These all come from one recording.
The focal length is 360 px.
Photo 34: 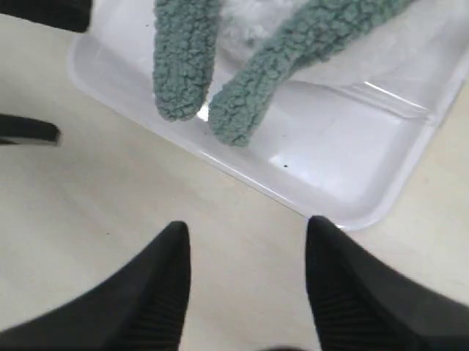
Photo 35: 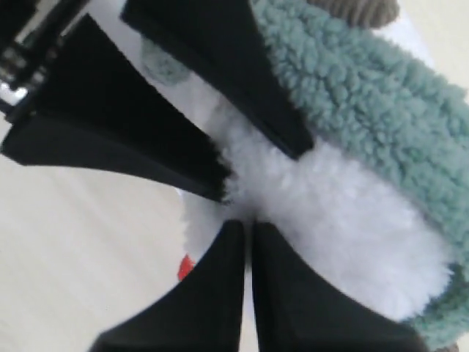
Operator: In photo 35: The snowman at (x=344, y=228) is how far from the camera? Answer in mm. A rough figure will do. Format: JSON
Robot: {"answer_mm": 113}
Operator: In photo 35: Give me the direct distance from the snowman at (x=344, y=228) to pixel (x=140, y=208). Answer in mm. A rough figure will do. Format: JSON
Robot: {"answer_mm": 185}
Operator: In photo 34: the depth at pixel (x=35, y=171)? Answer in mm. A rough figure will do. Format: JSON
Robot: {"answer_mm": 283}
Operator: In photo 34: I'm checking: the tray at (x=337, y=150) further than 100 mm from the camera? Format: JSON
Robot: {"answer": true}
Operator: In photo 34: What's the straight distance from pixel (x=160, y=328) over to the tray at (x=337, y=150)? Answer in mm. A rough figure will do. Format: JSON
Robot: {"answer_mm": 195}
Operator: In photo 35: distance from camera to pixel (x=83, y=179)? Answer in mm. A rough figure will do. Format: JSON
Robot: {"answer_mm": 256}
